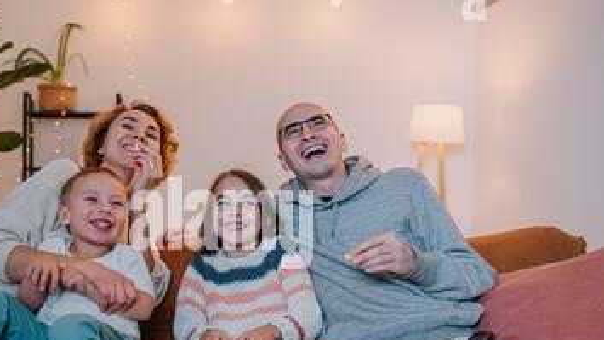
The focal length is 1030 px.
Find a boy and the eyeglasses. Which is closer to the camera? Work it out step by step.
Boy: pixel (56, 325), depth ≈ 224.1 cm
Eyeglasses: pixel (310, 123), depth ≈ 282.9 cm
Depths: 224.1 < 282.9
Answer: boy
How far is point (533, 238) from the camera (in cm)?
291.8
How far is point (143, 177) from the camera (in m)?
2.88
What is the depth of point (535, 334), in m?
2.47
